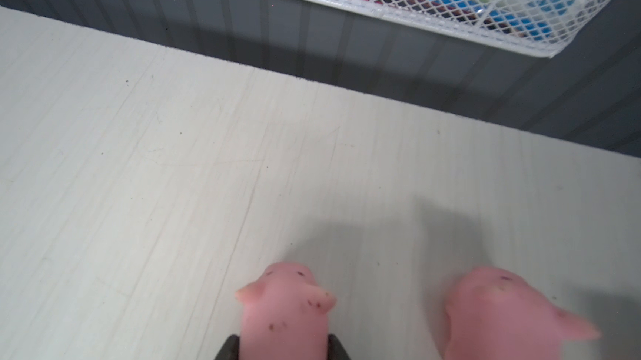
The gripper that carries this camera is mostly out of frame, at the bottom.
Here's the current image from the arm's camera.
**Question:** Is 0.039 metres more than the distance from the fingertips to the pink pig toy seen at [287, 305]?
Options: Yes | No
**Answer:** Yes

